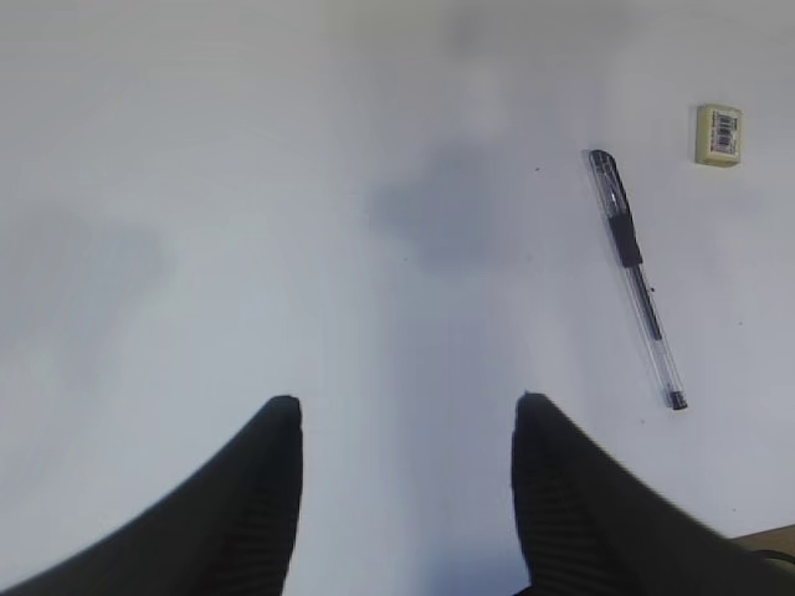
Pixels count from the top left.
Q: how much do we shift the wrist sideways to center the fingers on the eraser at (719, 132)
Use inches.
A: right: 7.1
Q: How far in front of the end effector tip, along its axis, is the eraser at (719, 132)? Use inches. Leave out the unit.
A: 10.3
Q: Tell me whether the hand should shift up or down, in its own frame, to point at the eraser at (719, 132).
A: up
